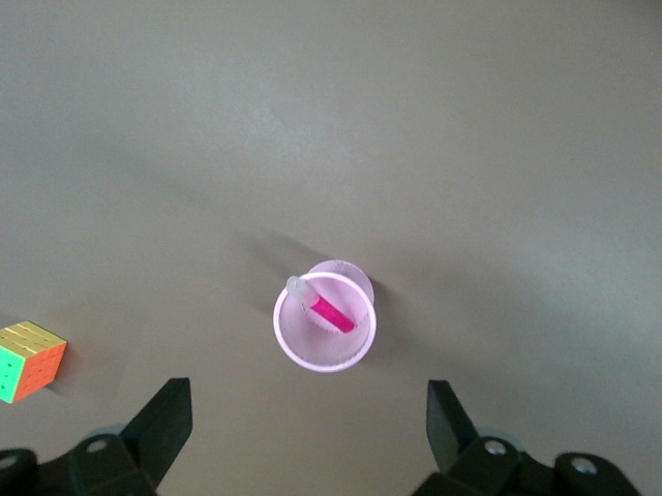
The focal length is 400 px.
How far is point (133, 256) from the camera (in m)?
0.466
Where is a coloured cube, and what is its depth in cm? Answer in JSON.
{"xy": [31, 350], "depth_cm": 45.2}
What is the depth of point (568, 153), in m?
0.392
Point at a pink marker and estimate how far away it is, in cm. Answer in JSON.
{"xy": [297, 286], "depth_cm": 32.8}
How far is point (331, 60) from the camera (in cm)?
40.9
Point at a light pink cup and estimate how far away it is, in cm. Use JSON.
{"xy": [311, 341], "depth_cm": 40.1}
